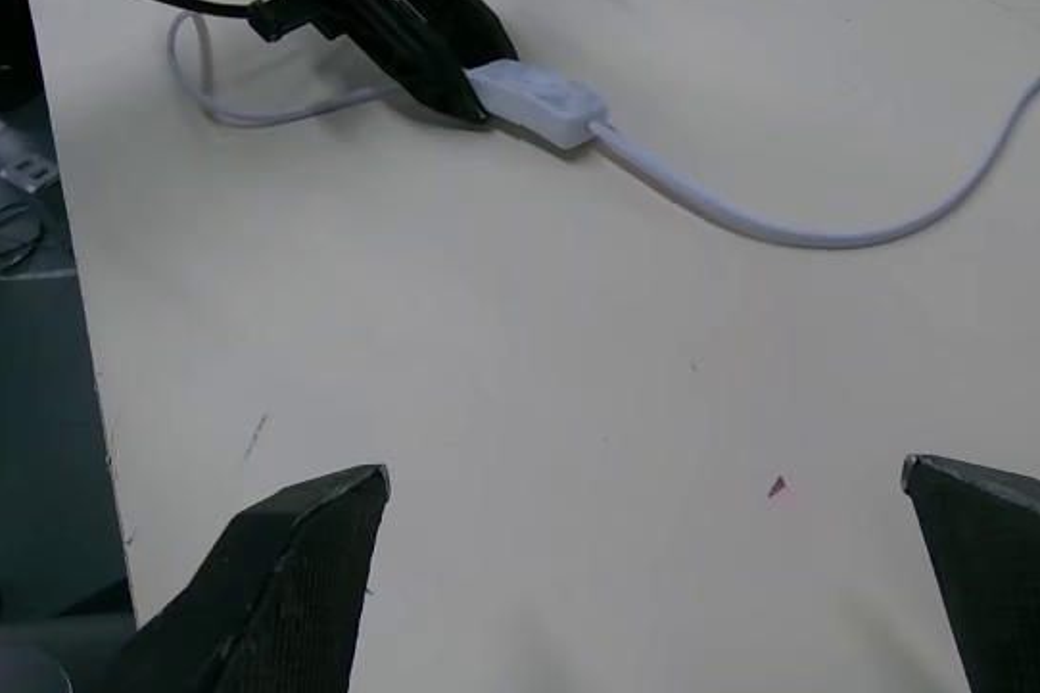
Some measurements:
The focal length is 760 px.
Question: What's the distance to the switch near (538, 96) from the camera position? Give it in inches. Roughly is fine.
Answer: About 11 inches.

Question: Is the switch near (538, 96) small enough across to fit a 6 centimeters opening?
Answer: Yes.

